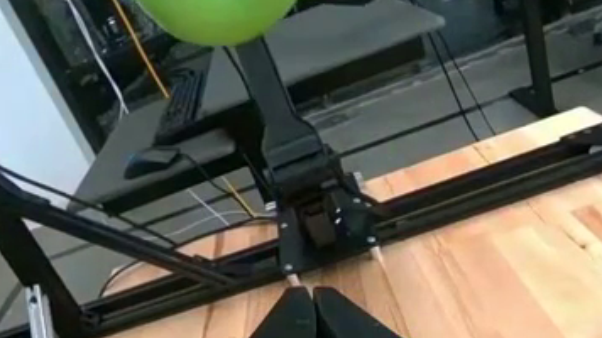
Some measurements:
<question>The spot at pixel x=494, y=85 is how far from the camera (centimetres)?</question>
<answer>The camera is 326.5 cm from the spot at pixel x=494, y=85.</answer>
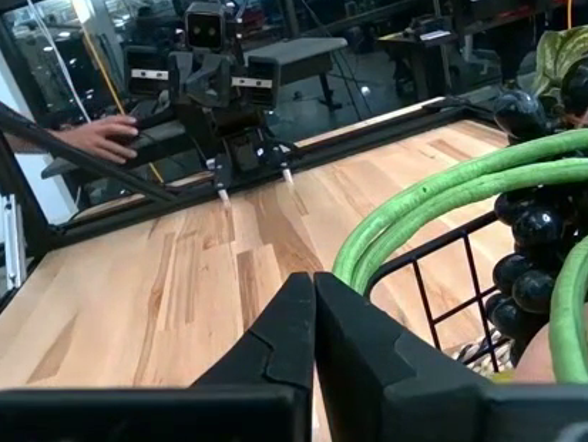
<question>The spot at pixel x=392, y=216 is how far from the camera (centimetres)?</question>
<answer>The camera is 15.0 cm from the spot at pixel x=392, y=216.</answer>
